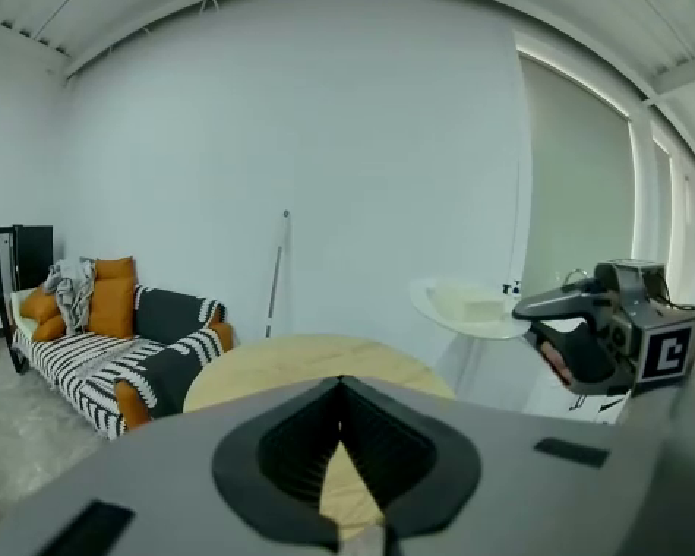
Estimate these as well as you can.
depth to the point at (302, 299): 107 cm
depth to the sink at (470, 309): 21 cm
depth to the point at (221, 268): 107 cm
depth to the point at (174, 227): 104 cm
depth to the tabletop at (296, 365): 55 cm
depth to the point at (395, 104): 88 cm
